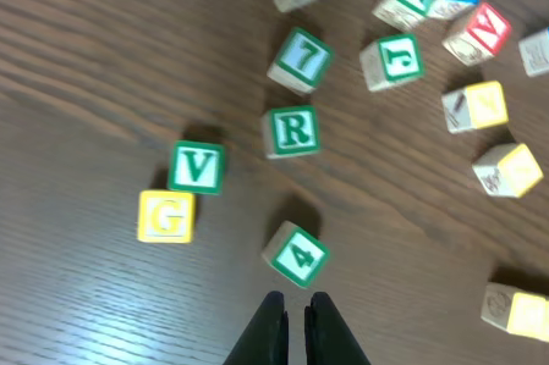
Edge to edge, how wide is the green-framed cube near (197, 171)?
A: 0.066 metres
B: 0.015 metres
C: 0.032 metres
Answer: C
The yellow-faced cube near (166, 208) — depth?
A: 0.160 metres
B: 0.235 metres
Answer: B
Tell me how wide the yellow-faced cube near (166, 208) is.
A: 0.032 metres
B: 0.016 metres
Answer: A
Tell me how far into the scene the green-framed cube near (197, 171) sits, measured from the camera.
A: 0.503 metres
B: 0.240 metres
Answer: B
